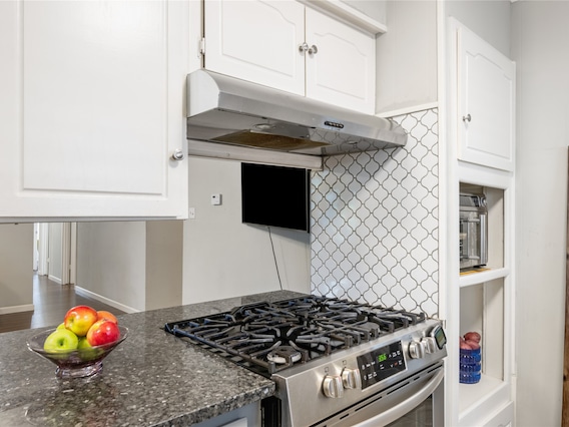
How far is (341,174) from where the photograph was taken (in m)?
2.04

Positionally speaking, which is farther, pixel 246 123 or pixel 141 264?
pixel 141 264

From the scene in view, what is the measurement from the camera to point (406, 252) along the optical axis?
175cm

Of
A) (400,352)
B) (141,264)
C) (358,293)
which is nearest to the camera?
(400,352)

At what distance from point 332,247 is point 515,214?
0.99m

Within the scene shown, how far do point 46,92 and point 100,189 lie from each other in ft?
0.88

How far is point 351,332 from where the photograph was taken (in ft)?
4.28

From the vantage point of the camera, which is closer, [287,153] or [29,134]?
[29,134]

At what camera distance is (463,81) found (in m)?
1.71

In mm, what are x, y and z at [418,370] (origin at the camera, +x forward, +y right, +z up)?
(1424, 466, -546)

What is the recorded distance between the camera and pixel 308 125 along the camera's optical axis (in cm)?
135

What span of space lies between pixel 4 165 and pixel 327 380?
0.95m

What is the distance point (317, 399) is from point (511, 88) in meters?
1.86

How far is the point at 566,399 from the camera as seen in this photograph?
1.94m

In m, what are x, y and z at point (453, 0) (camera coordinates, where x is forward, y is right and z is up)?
(1.69, 0.70, 0.88)

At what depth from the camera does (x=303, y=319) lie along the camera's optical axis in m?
1.52

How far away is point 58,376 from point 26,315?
4.72 m

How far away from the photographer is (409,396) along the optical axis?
137 centimetres

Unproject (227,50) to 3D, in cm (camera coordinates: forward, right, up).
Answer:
(134, -18, 53)

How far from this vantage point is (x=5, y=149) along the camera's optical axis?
96cm

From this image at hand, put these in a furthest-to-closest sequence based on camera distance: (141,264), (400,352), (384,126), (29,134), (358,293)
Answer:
(141,264) → (358,293) → (384,126) → (400,352) → (29,134)

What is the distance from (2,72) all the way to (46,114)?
0.12 m

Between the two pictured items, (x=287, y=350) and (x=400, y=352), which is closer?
(x=287, y=350)
